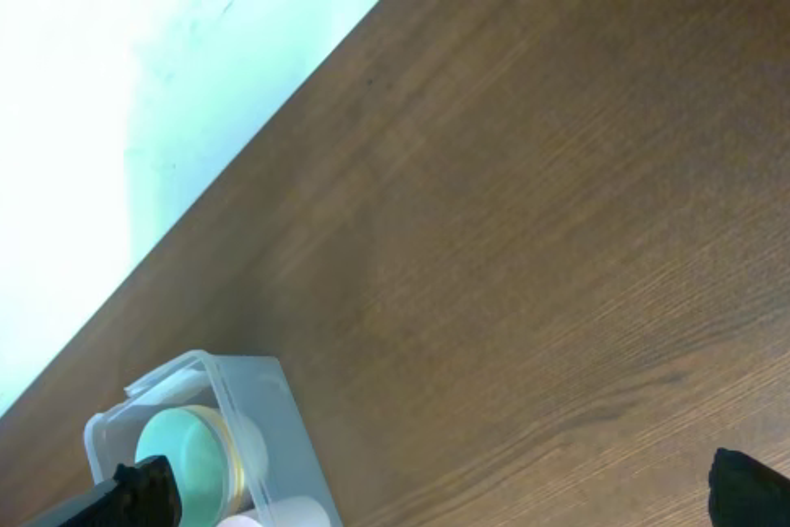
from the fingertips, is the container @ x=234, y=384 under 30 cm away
No.
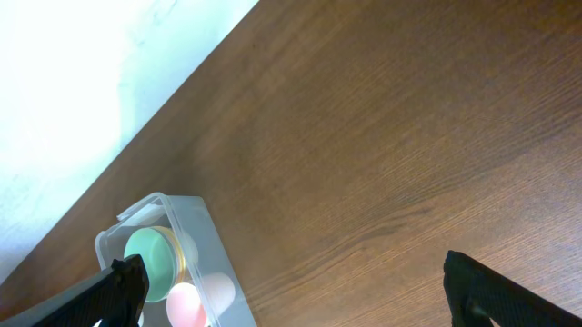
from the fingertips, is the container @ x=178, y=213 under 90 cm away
Yes.
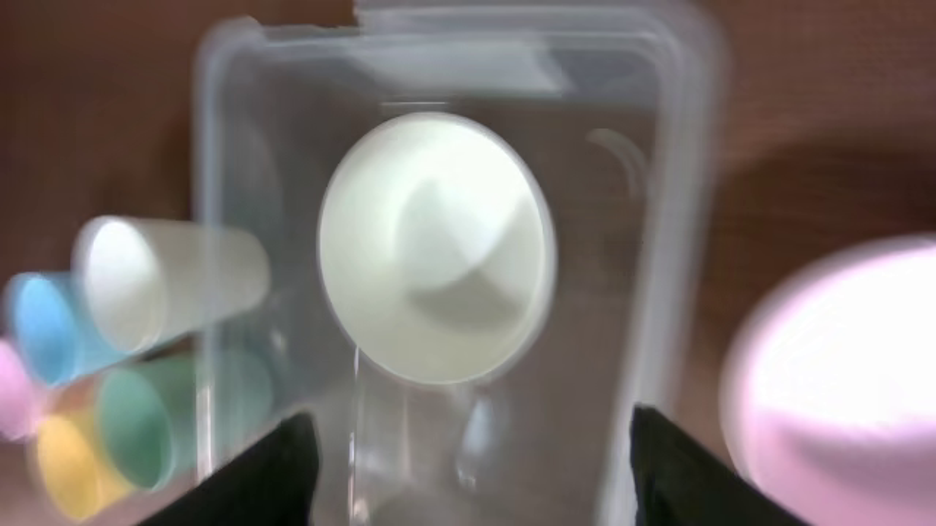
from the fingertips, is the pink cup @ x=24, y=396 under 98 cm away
Yes.
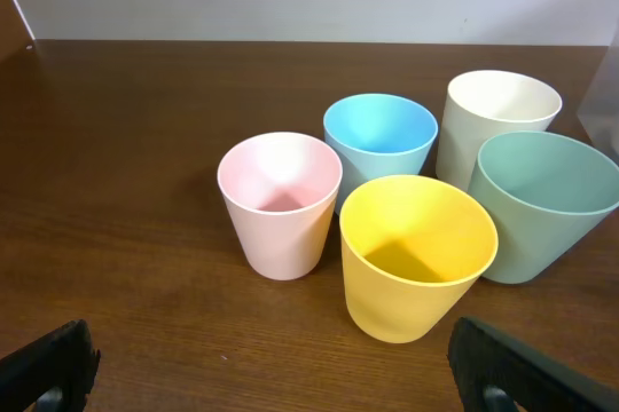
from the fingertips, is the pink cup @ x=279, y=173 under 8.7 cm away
No.
